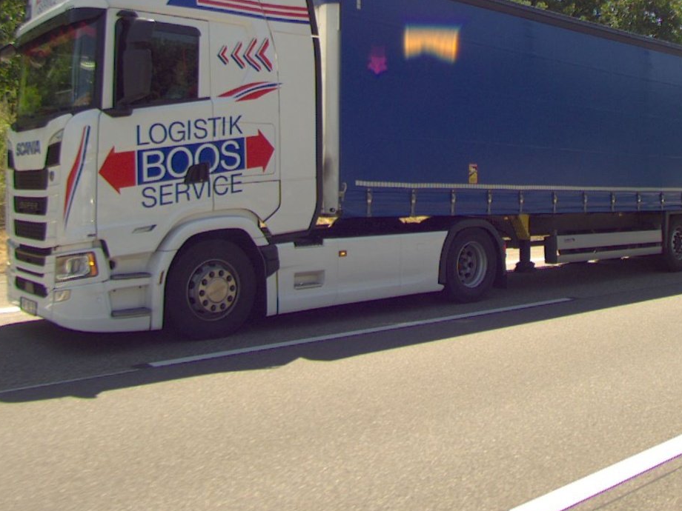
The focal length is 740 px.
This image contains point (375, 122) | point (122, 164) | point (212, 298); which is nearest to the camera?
point (122, 164)

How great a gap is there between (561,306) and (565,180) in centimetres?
244

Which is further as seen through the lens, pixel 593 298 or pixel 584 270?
pixel 584 270

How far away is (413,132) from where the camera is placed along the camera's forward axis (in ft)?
28.7

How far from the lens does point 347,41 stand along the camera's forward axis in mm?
8381

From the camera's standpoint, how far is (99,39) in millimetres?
7746

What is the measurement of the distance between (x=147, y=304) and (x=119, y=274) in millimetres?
407

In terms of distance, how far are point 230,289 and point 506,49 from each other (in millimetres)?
5060

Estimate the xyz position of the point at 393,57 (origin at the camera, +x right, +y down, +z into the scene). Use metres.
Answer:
(0.62, -2.24, 8.46)

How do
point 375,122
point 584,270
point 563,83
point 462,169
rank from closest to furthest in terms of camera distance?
point 375,122, point 462,169, point 563,83, point 584,270

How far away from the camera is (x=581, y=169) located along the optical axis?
10960mm

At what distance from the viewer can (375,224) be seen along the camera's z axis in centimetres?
1016

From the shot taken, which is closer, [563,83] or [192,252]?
[192,252]

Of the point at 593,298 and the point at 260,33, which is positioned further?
the point at 593,298

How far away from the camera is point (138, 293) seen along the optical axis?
697 cm

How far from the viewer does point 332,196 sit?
26.6ft

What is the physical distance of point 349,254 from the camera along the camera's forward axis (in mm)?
8281

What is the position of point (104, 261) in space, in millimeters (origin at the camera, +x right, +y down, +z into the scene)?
(-2284, 48, 7271)

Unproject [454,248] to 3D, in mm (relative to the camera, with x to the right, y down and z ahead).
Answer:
(1451, -85, 9337)

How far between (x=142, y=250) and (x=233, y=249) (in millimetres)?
914

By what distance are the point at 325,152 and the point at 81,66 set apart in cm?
298

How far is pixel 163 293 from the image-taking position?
23.2ft

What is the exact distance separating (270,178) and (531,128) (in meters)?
4.34
